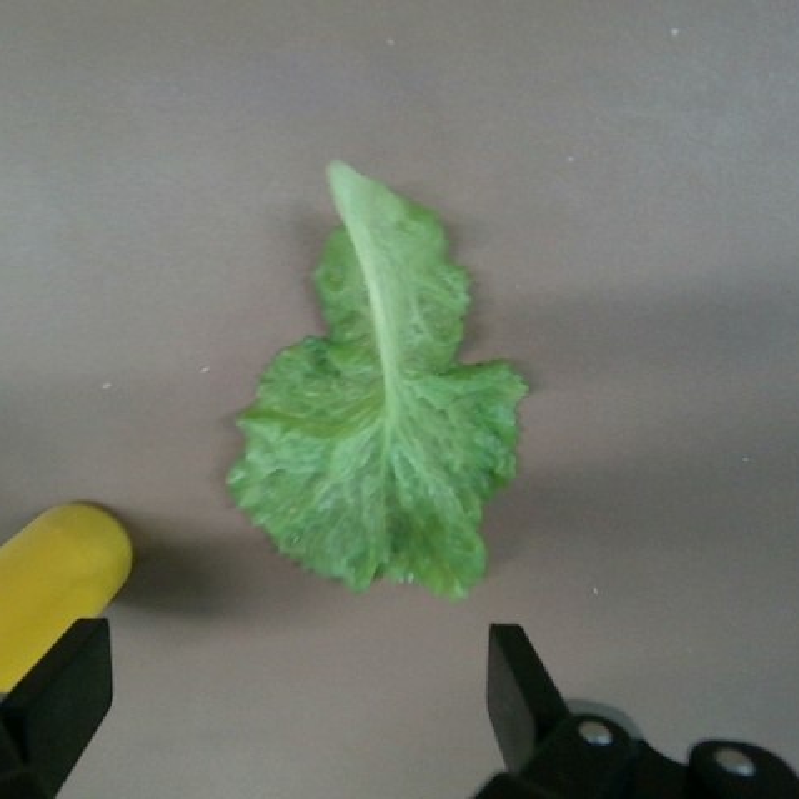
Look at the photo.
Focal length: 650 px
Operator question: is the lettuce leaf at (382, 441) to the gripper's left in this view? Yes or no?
No.
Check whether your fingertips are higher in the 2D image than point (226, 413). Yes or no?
No.
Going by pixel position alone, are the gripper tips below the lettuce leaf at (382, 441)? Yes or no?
Yes.
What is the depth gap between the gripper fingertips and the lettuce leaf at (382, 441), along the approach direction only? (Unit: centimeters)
About 9.6 centimeters.
